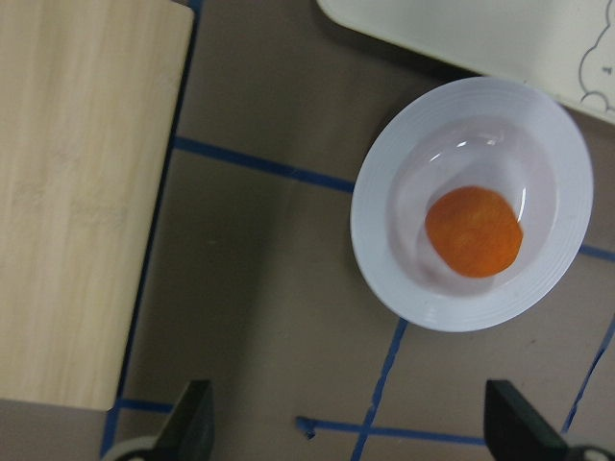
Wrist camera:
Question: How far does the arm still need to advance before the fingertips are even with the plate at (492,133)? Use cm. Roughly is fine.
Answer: 23 cm

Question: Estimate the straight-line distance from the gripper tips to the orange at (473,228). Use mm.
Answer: 221 mm

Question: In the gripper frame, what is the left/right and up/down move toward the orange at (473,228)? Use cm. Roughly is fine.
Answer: 11 cm right, 4 cm up

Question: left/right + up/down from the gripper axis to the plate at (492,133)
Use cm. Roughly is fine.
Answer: 14 cm right, 11 cm up

